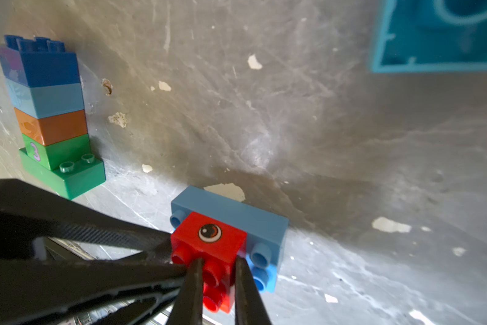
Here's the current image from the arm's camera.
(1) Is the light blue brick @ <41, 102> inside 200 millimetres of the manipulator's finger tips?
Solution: yes
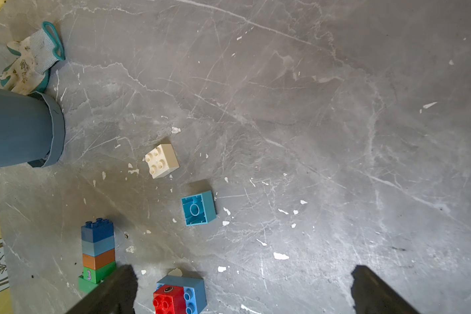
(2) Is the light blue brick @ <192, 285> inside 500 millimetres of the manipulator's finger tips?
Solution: yes
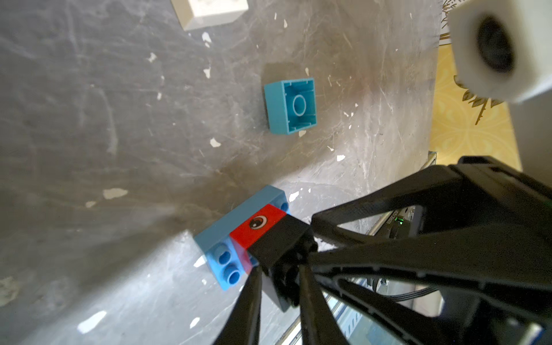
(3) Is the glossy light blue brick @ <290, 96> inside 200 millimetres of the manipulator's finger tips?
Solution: yes
